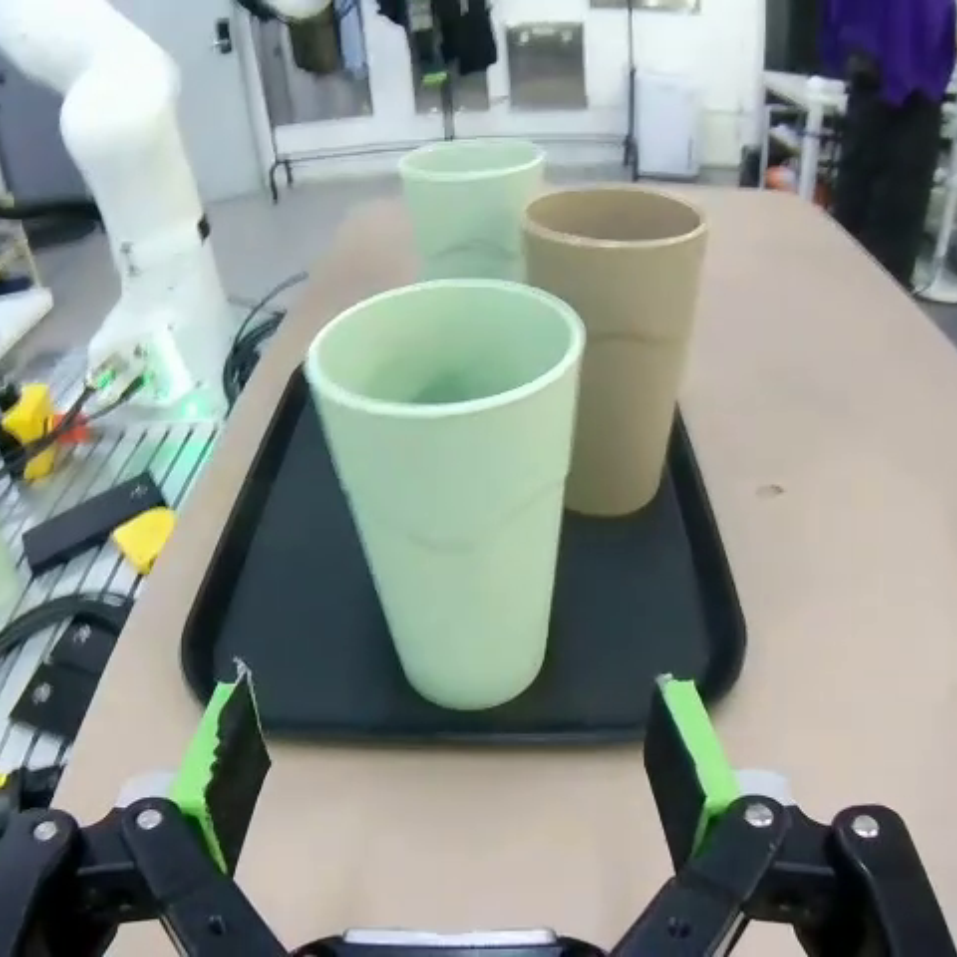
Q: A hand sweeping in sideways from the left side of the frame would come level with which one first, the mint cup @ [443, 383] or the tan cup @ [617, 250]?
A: The mint cup.
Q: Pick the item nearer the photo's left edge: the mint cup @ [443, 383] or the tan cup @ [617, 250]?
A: The mint cup.
